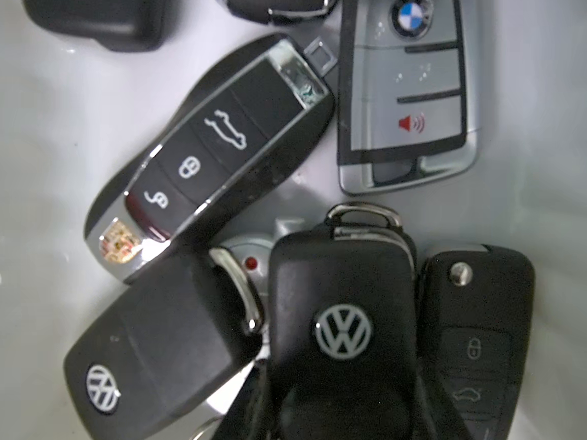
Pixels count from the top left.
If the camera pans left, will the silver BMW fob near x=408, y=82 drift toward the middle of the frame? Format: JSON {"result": "no"}
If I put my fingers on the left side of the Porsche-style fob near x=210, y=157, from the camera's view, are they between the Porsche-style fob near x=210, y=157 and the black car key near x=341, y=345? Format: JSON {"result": "no"}
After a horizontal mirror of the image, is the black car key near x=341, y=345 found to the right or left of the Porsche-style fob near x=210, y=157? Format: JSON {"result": "left"}
